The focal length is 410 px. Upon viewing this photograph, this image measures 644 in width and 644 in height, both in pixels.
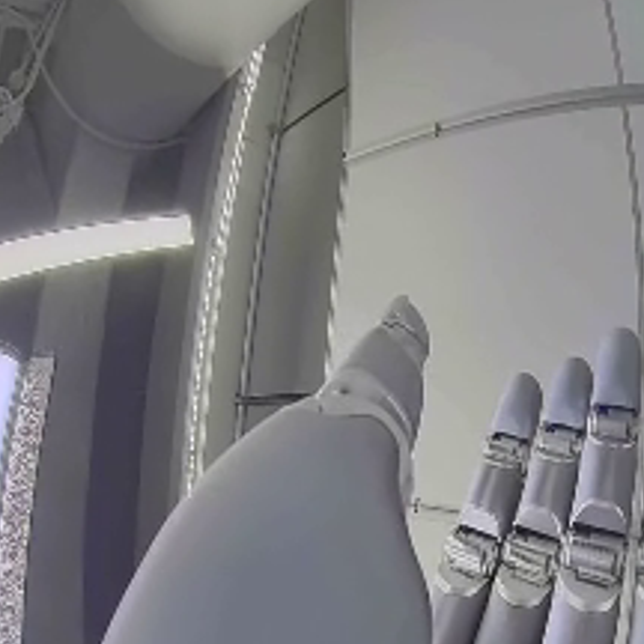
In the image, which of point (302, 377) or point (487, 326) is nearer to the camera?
point (487, 326)

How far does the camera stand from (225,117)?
179.2cm

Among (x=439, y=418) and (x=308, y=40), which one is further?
(x=308, y=40)

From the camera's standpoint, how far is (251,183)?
2.01 meters

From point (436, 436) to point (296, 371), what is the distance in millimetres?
853

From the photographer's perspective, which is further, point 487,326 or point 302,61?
point 302,61

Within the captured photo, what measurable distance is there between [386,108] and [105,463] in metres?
1.65

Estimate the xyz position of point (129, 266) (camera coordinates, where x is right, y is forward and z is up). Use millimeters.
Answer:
(-942, 1927, 252)

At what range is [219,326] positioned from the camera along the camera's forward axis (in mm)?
1856

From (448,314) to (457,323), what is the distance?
32 millimetres

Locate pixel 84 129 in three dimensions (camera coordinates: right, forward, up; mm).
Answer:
(-1138, 1790, 795)

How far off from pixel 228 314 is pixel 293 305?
0.34 m

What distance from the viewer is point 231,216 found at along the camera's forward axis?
1850 mm

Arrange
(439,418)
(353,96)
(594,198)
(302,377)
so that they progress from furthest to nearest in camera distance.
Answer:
(302,377), (353,96), (439,418), (594,198)

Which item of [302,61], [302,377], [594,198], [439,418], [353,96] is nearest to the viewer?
[594,198]

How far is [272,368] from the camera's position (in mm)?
1834

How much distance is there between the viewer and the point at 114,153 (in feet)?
6.43

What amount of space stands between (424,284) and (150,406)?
4.388 feet

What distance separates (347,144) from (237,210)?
2.532 feet

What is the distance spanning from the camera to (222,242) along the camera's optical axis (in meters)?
1.80

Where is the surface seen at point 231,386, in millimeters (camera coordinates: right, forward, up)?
(-435, 1907, -232)

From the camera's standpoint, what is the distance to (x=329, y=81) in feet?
6.14

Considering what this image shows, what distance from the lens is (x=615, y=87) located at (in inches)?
30.60
